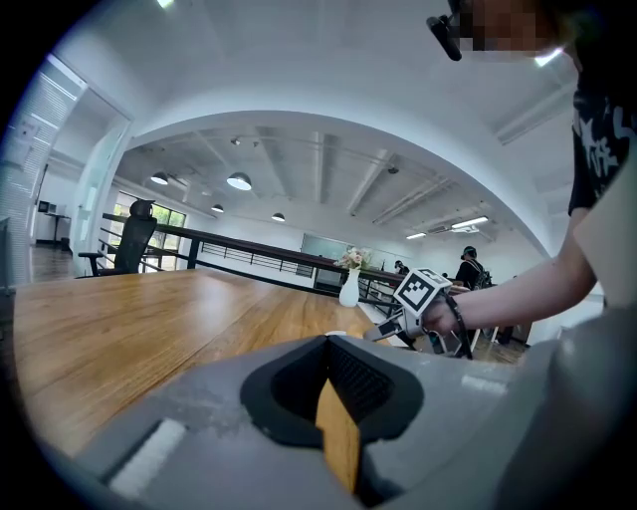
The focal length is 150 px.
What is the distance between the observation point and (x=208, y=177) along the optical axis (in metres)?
4.18

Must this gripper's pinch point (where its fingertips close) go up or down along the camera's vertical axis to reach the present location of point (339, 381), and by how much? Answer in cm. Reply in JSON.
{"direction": "down", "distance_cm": 3.2}

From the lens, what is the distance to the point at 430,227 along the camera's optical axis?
178.35 inches

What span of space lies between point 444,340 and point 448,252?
599.3 cm

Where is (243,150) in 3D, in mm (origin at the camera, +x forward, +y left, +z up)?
(3023, 1897, 2632)

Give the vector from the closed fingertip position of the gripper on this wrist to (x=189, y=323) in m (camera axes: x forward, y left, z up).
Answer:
(0.171, 0.327, -0.109)

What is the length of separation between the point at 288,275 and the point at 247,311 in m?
5.36

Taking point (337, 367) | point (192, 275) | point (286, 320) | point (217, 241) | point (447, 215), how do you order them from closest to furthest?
point (337, 367) < point (286, 320) < point (192, 275) < point (217, 241) < point (447, 215)

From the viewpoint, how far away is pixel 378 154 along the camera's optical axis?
2.55 meters

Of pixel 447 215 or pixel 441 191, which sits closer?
pixel 441 191

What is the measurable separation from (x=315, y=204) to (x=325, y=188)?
3.582 ft

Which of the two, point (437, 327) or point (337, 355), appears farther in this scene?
point (437, 327)

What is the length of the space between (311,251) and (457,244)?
5.20 m

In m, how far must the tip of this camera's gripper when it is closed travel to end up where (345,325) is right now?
0.45

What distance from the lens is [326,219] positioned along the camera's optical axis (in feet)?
17.96

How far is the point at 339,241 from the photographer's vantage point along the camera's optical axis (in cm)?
542.7

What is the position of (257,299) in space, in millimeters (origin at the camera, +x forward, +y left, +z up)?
(585, 261, -176)

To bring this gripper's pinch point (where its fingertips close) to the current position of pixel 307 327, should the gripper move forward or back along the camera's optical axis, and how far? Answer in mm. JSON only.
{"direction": "forward", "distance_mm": 329}

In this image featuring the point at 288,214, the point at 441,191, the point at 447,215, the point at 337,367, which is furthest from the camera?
the point at 288,214

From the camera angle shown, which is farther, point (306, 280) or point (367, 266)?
point (306, 280)

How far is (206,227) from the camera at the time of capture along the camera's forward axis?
519.6cm

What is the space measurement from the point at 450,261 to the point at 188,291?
20.352ft

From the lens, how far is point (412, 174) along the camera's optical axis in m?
2.88

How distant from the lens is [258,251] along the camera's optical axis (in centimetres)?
93.2

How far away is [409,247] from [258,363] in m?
6.58

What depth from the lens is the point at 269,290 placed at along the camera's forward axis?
2.476 feet

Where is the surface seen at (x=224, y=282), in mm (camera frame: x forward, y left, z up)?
(690, 491, -130)
